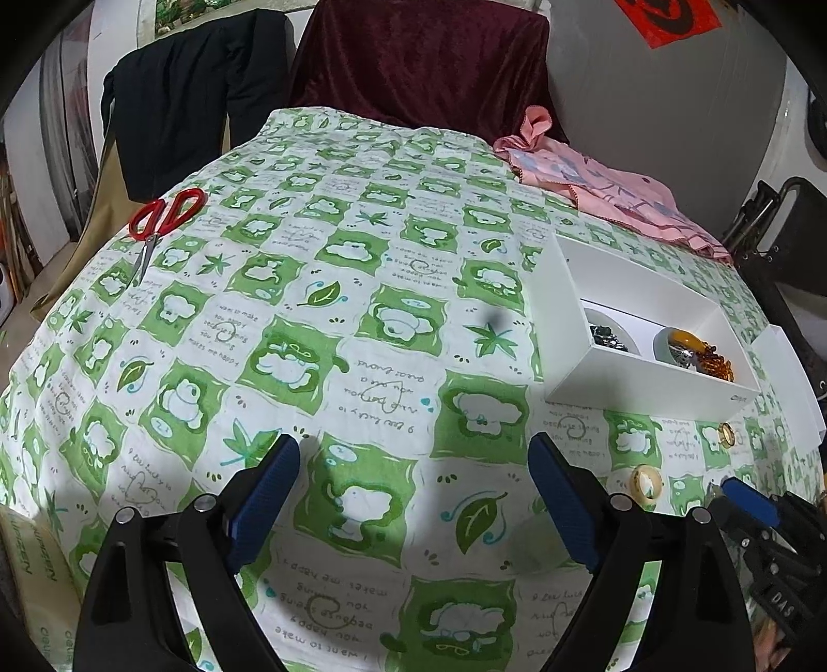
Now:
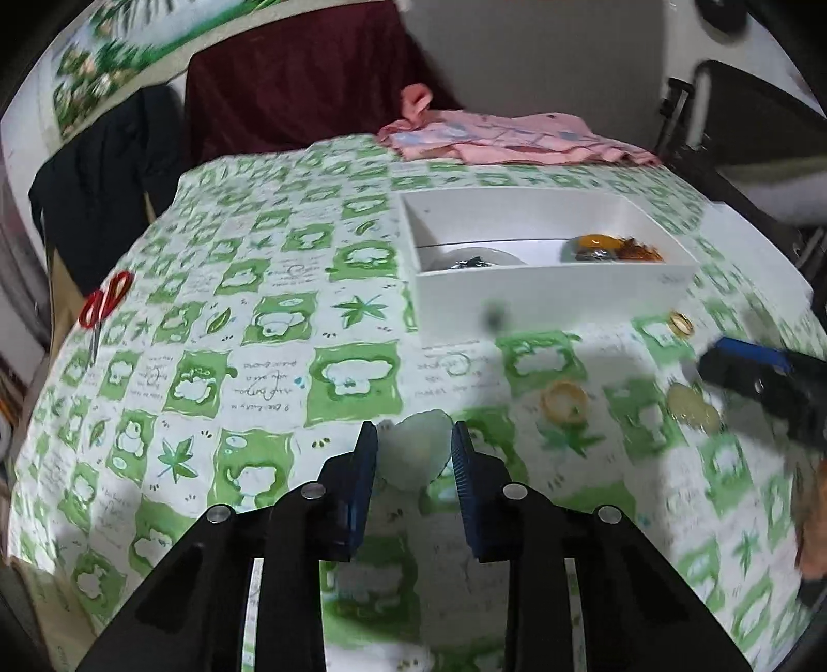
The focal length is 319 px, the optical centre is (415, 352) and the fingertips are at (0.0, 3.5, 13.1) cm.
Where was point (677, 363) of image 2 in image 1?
[718, 468]
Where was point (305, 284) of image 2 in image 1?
[431, 287]
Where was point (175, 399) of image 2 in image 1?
[257, 373]
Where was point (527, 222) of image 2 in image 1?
[637, 299]
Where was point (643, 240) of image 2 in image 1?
[722, 352]
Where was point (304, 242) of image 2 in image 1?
[426, 236]
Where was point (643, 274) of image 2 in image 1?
[724, 392]
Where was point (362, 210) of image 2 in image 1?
[485, 223]
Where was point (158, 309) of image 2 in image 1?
[239, 249]
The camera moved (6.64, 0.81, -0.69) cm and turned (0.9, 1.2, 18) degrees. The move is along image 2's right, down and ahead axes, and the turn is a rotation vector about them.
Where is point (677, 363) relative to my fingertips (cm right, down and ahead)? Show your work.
Match in image 1: (718, 468)
Lens distortion: too large to triangulate
Depth ≈ 14.4 cm
Right of the camera ≈ 15.9 cm
Down from the camera ≈ 0.7 cm
From the fingertips = (right, down, depth) - fingertips = (15.9, 0.7, 14.4) - (0.0, 3.5, 13.1) = (15.9, -2.8, 1.3) cm
Between the fingers? no
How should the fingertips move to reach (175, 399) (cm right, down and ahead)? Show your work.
Match in image 1: (257, 373)
Lens distortion: too large to triangulate
Depth ≈ 14.3 cm
Right of the camera ≈ -13.7 cm
Down from the camera ≈ 2.7 cm
From the fingertips = (right, down, depth) - fingertips = (-13.7, 2.7, 14.3) - (0.0, 3.5, 13.1) = (-13.7, -0.8, 1.2) cm
Between the fingers? no
